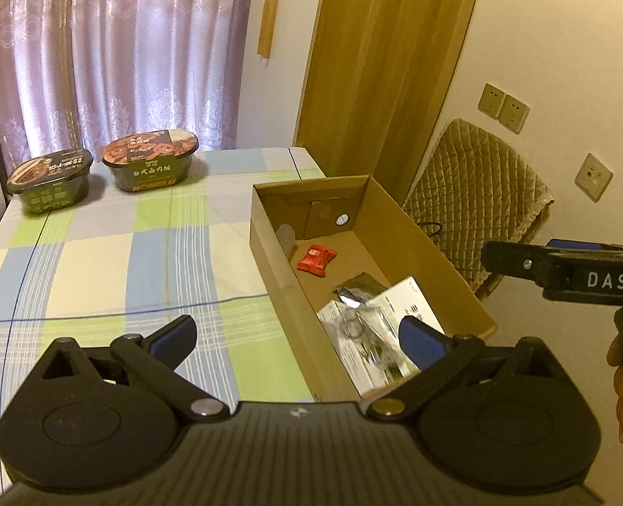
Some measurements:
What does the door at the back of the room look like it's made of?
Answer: Wood
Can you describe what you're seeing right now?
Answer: My gripper is facing a table with a checked cloth, where an open cardboard box holds a red packet and other small items, with two packaged food tubs near a curtained window.
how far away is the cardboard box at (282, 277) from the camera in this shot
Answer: 14.9 in.
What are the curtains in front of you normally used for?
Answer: They are used to cover a window to block light and give privacy.
